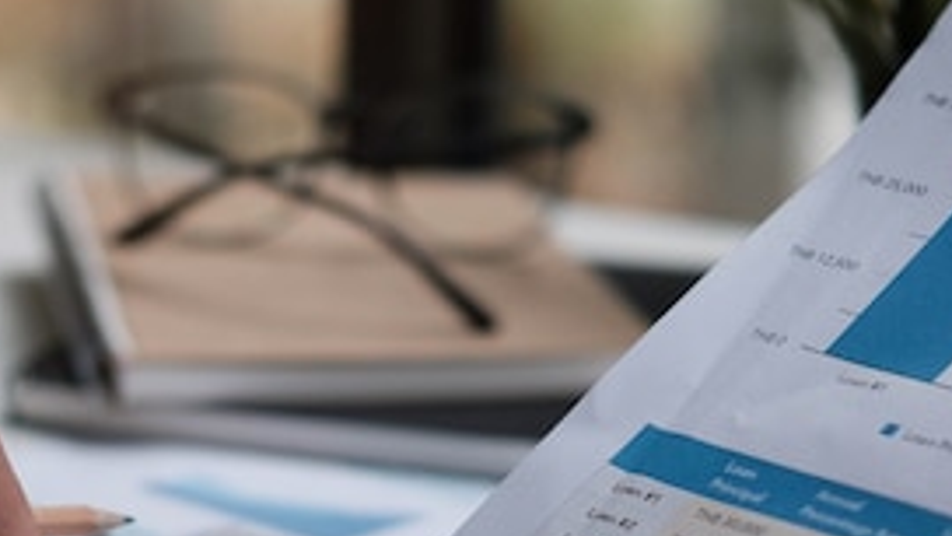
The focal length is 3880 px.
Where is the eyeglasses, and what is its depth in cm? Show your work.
Pixel: (344, 166)
Opposite edges: (124, 148), (561, 183)
Apparent span = sqrt((561 - 124)^2 + (183 - 148)^2) = 438 px
Actual span: about 15.7 cm
Depth = focal length * actual span / apparent span = 3880 * 15.7 / 438 = 139.1 cm
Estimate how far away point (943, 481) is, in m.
0.788
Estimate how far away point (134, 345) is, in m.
1.168
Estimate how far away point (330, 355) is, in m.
1.171
